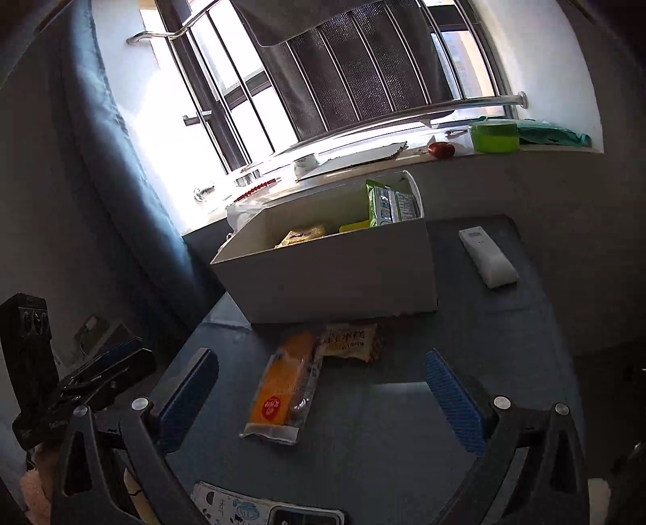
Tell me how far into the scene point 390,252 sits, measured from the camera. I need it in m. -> Maybe 0.239 meters.
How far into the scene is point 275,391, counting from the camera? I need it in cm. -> Around 23.8 centimeters.
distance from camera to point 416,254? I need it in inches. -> Maybe 9.2 inches.
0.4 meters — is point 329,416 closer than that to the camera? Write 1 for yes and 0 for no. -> 1
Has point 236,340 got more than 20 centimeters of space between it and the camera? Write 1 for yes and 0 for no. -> 1
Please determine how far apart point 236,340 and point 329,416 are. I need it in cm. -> The distance is about 20.7 centimeters.
